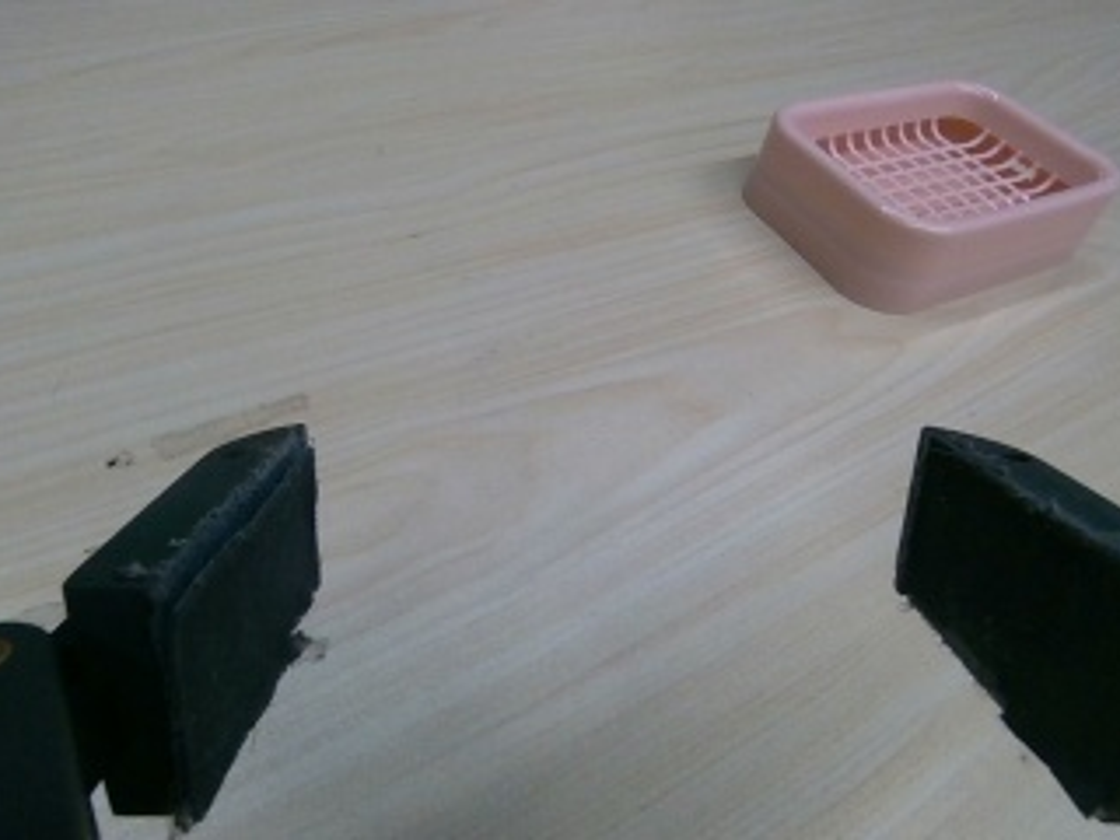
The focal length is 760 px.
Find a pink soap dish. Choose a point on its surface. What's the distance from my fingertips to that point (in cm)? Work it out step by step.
Where the fingertips would meet: at (607, 470), depth ≈ 11.4 cm
Pink soap dish: at (925, 190), depth ≈ 28.8 cm
Ahead = object depth − fingertip depth = 28.8 − 11.4 = 17.4 cm
Right of the fingertips ≈ 13.6 cm
Down from the fingertips ≈ -9.5 cm
Distance = √(ahead² + right² + down²) = √(17.4² + 13.6² + (-9.5)²) = 24.0 cm
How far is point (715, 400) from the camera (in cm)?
22.7
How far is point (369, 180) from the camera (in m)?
0.276
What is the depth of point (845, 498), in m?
0.210
